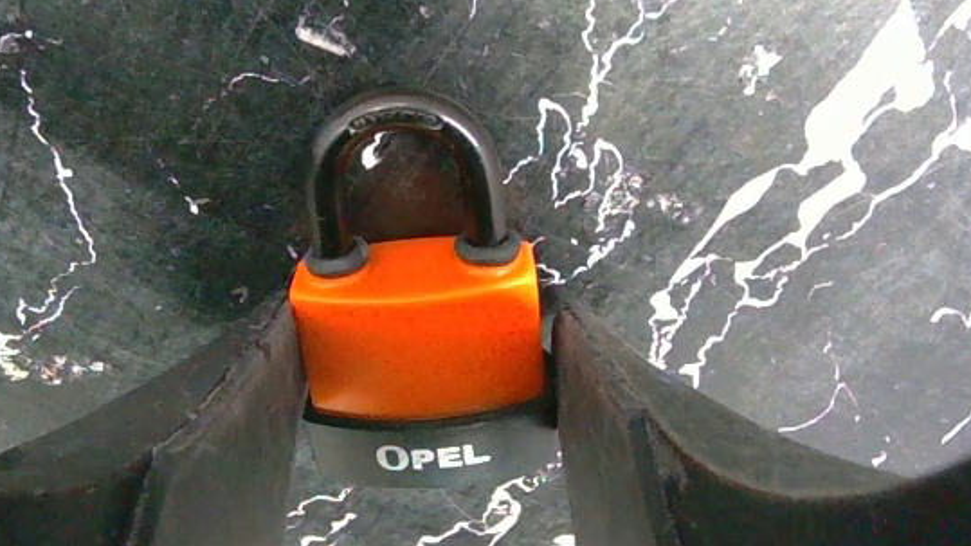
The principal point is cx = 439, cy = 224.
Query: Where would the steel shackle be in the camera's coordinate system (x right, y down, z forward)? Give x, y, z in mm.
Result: (-7, -18, 122)
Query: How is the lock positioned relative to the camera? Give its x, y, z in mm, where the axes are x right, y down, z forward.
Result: (-2, 31, 132)
